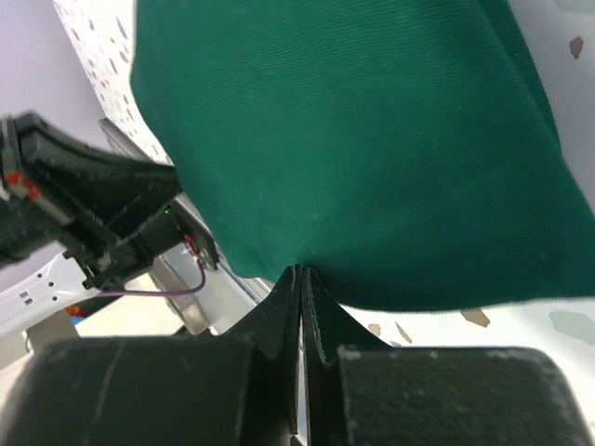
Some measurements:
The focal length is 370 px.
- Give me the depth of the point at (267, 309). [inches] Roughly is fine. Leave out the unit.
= 4
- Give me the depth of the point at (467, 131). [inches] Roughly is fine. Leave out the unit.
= 4
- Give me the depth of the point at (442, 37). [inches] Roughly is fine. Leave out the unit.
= 3
